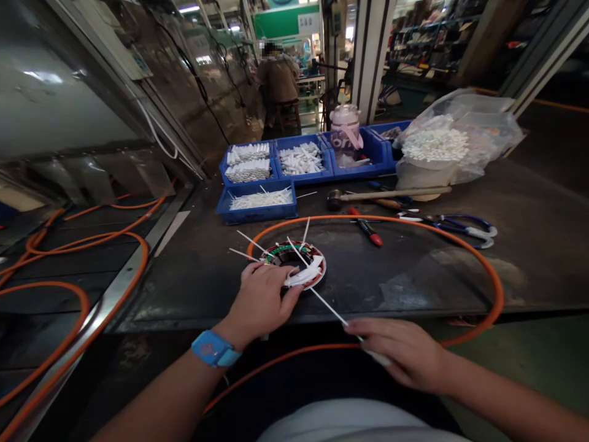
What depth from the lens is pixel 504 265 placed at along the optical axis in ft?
1.06

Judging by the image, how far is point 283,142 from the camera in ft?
2.16

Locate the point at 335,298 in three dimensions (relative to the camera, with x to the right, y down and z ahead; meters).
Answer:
(0.070, 0.175, 0.328)

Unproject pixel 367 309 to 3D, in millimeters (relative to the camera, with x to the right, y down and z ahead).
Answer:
(117, 188, 306)

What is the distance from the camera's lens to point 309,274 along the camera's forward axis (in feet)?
0.99

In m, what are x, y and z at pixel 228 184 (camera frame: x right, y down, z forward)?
(-0.187, -0.139, 0.549)

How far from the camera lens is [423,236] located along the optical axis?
396 mm

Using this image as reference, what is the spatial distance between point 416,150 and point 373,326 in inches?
16.47

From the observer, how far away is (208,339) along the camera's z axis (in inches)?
8.88

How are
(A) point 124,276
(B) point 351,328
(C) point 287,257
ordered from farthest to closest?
(A) point 124,276 → (C) point 287,257 → (B) point 351,328

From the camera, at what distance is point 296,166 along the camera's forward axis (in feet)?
1.90

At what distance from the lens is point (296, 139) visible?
0.67 m

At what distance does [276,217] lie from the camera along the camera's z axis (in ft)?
1.59

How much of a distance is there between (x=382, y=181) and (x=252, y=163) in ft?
1.33

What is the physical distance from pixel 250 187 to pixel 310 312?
433 mm

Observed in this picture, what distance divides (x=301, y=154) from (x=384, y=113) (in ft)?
2.37

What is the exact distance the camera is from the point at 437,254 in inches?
14.25

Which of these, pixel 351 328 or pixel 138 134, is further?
pixel 138 134

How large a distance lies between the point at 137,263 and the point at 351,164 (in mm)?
650

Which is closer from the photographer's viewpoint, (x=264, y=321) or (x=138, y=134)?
(x=264, y=321)

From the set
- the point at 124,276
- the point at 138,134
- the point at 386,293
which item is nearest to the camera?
the point at 386,293

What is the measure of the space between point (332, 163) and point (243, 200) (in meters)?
0.28

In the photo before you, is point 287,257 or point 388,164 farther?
point 388,164
